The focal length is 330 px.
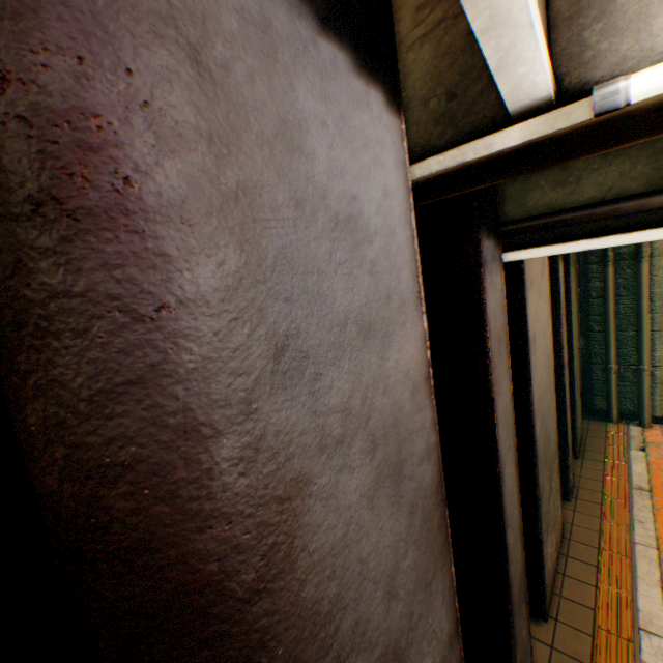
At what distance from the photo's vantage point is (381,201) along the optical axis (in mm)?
1292

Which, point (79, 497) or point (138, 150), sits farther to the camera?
point (79, 497)

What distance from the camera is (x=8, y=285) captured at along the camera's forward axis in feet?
2.13

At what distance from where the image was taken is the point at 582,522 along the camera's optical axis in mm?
5090

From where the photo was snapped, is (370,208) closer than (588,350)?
Yes

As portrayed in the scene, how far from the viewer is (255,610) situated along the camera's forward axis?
2.73 feet

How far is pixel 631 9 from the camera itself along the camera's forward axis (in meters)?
1.13

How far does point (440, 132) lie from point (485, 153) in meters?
0.34

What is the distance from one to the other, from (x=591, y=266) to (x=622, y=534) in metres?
5.58

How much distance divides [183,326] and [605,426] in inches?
387

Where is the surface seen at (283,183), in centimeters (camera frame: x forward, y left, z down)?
(91, 13, -41)

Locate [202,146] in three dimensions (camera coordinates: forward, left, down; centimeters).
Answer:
(74, 29, -41)

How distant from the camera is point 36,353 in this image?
0.67 meters

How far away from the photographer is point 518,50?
1.02m

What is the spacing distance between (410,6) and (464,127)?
645mm

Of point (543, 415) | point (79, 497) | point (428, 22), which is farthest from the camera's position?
point (543, 415)

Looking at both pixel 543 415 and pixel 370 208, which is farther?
pixel 543 415

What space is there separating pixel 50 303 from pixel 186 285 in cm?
25

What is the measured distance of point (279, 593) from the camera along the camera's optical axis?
0.88 m

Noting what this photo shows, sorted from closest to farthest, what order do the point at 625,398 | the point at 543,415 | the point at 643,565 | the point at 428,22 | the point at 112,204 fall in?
1. the point at 112,204
2. the point at 428,22
3. the point at 543,415
4. the point at 643,565
5. the point at 625,398

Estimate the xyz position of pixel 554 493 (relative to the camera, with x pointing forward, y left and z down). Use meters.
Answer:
(4.46, -3.01, 2.18)

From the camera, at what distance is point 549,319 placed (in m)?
4.41

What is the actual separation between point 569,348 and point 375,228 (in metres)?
6.72
